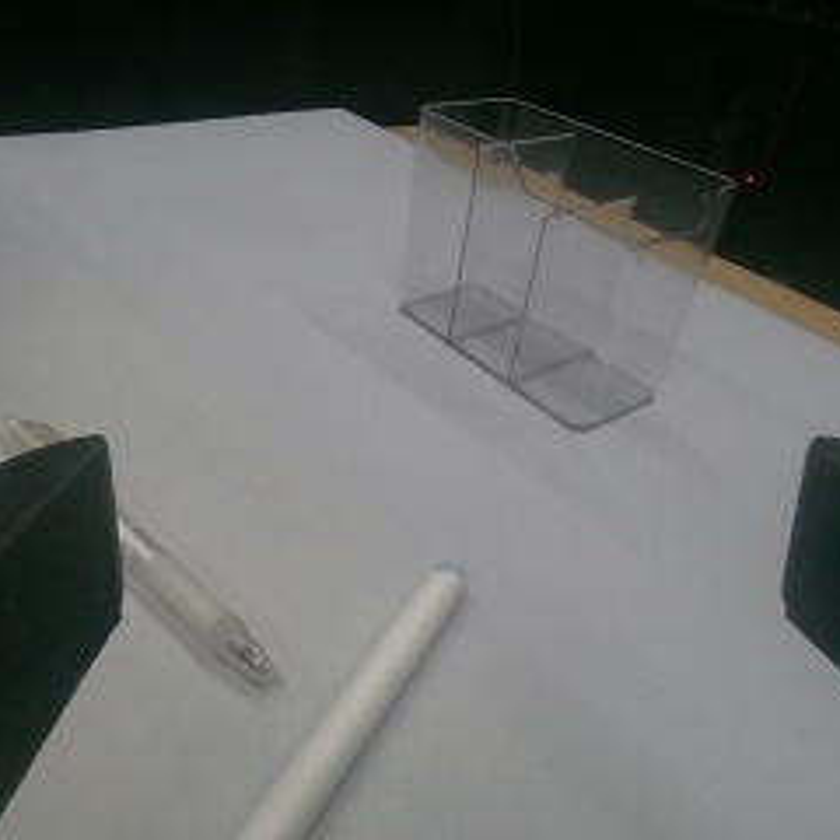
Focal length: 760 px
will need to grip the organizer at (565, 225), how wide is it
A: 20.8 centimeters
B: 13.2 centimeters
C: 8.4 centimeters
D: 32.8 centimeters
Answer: B
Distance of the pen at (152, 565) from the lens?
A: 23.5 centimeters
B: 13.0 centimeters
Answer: A
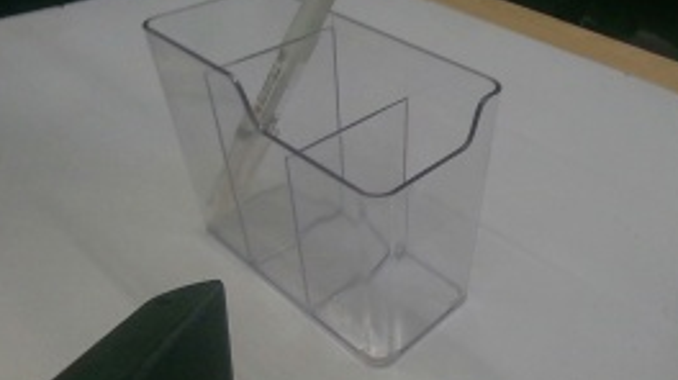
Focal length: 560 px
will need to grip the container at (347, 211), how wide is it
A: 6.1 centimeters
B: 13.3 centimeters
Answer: B
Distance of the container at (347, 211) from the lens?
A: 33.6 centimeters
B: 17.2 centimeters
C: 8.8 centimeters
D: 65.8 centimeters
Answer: B
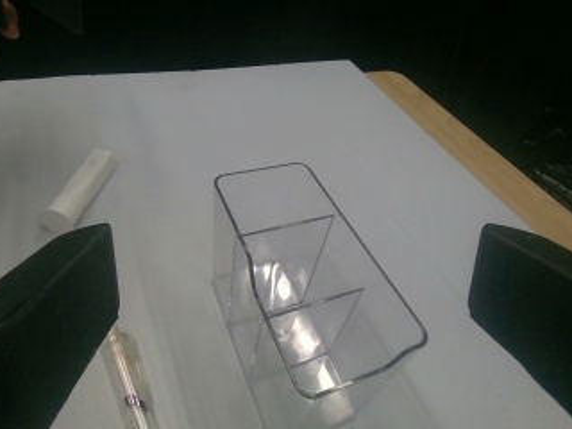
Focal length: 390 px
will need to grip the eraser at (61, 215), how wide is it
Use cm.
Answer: 2.3 centimeters
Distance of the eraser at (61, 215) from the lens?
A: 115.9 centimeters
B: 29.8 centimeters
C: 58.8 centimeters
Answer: B
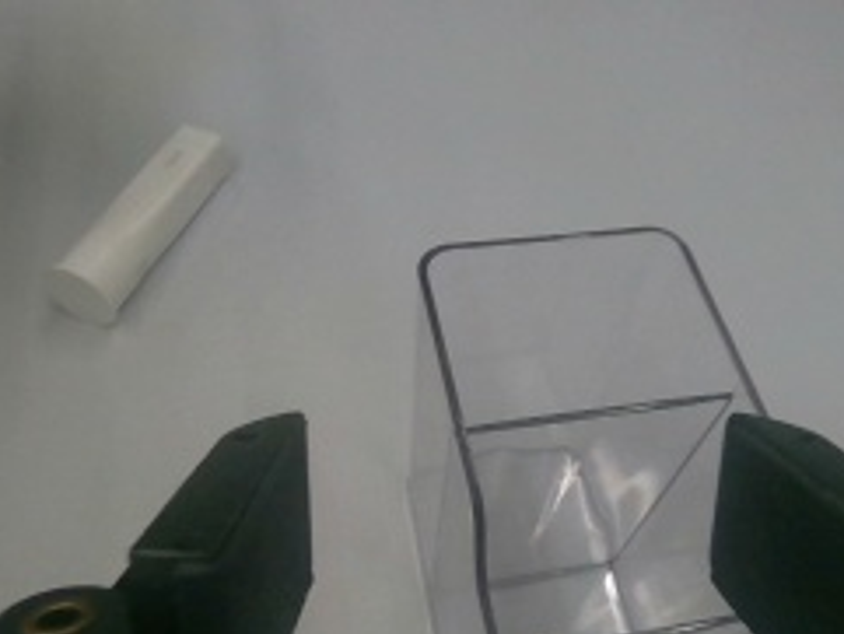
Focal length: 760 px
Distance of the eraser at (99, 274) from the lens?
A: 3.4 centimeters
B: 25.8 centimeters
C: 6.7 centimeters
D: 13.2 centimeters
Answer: B
